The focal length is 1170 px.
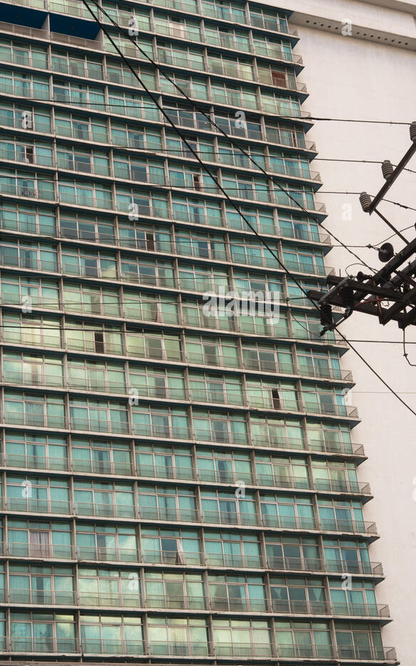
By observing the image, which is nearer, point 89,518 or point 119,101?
point 89,518

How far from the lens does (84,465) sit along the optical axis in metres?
66.2

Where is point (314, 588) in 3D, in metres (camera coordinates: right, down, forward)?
(6.19, 14.85, 67.91)

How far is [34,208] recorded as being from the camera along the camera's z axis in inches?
2841

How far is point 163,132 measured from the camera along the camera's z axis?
78.9 meters

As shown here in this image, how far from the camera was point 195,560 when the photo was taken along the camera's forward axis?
2603 inches

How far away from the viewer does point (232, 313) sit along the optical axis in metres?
74.9

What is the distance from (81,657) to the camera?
60.6 metres

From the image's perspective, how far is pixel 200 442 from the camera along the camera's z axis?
69.6 m

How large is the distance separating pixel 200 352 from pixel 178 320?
7.97 feet

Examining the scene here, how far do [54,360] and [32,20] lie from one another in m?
24.3

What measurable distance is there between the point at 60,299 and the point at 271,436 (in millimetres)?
15246

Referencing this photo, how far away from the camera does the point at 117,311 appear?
71562mm

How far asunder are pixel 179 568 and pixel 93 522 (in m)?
5.42

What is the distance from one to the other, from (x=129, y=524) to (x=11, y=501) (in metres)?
6.67

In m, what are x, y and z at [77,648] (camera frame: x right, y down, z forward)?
(-6.72, 16.30, 60.76)

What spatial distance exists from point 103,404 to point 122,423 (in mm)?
1615

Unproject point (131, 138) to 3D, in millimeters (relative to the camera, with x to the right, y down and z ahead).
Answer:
(-5060, -12801, 77668)

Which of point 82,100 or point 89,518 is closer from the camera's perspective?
point 89,518

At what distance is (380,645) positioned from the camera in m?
67.0
